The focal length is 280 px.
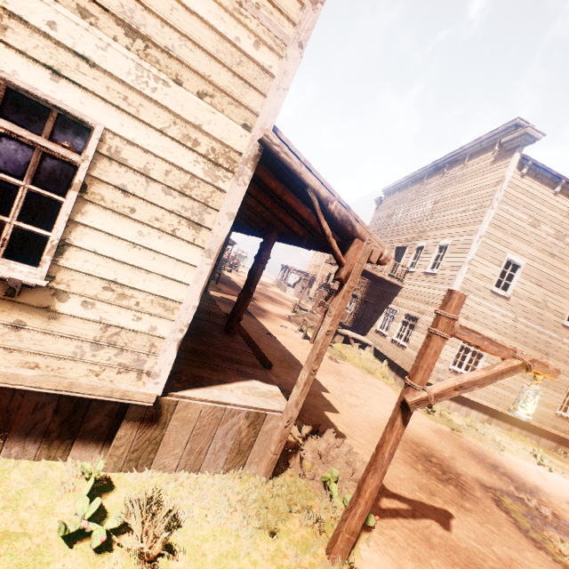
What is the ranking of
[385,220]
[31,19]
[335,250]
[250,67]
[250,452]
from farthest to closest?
[385,220]
[250,452]
[335,250]
[250,67]
[31,19]

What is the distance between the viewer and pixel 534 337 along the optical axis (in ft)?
42.1

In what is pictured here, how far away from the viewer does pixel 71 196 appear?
2471 mm

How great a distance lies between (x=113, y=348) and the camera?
2.93 m

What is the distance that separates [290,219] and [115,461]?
4.46m

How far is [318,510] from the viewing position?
3832 millimetres

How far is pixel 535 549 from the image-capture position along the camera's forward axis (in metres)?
5.22

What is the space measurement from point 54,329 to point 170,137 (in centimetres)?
211

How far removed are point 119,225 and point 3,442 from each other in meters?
2.44

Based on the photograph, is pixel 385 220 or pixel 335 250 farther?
pixel 385 220

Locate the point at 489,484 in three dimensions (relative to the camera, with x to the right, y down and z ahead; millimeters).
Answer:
(5082, 4971, 7055)

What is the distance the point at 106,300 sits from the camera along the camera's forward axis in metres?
2.79

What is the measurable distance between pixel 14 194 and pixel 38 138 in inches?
414

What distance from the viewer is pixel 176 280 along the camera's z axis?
303 centimetres

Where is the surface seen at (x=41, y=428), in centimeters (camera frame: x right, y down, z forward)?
(-249, 147, 291)

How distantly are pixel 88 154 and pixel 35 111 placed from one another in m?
0.55

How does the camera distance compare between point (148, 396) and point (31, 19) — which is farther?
point (148, 396)

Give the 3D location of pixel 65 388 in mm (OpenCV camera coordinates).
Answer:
(-2102, 993, 2729)

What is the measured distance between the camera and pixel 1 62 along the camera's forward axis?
215 centimetres

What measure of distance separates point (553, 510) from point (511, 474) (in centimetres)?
126

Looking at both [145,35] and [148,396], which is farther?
[148,396]

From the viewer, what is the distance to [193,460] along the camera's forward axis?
3.58 m

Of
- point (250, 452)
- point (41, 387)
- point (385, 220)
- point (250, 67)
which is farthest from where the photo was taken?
point (385, 220)
